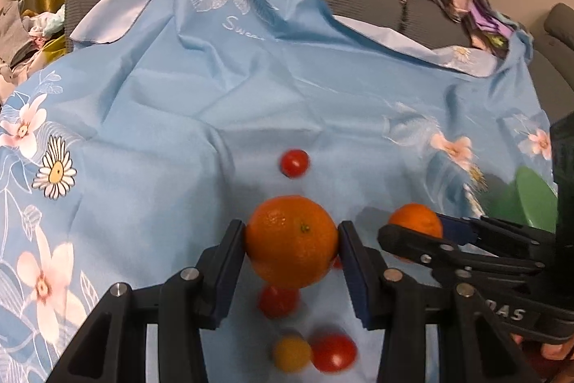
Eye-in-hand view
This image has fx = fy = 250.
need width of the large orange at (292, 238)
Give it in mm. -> 41
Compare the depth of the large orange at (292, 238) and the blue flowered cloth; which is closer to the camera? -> large orange
